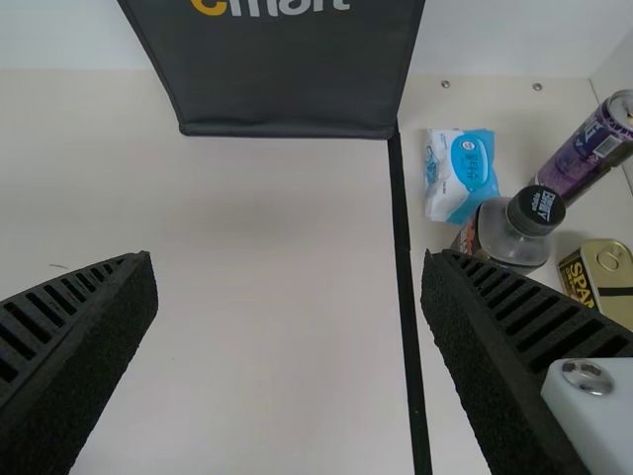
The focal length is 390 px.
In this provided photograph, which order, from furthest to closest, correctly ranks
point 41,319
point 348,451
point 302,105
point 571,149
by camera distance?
point 302,105, point 571,149, point 348,451, point 41,319

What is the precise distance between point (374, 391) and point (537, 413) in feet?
1.217

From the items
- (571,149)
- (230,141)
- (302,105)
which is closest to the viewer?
(571,149)

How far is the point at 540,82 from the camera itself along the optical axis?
60.4 cm

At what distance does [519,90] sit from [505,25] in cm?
10.4

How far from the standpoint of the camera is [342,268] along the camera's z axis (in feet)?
1.521

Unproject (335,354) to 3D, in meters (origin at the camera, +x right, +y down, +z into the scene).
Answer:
(0.020, 0.127, 0.421)

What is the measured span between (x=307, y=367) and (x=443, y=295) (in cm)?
34.2

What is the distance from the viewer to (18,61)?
0.591 m

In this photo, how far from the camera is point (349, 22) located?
396mm

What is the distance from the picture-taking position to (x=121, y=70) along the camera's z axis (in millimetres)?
599

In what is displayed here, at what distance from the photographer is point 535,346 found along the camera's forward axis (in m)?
0.073

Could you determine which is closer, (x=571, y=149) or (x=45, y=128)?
(x=571, y=149)

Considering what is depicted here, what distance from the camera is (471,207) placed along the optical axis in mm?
457

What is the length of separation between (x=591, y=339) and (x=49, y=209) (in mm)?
579

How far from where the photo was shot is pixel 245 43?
421 mm

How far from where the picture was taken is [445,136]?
1.609ft

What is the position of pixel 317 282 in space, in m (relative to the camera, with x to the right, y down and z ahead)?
(0.001, 0.053, 0.456)

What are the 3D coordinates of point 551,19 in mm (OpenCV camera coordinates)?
(322, -300, 528)

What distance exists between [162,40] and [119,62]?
227 millimetres

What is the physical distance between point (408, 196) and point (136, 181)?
35.9 cm

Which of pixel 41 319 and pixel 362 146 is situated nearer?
pixel 41 319

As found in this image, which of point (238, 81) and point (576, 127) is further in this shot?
point (576, 127)
